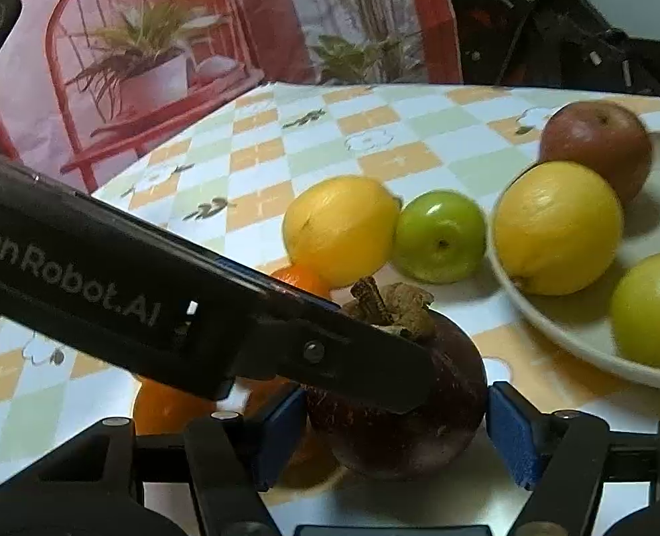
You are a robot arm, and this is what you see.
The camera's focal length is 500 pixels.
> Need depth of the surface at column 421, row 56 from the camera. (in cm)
110.5 cm
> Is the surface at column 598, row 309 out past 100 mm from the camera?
Yes
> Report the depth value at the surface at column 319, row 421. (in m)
0.130 m
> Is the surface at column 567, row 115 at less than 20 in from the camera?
Yes
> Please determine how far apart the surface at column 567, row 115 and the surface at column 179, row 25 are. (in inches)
34.1 in
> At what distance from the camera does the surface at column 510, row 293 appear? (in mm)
186 mm
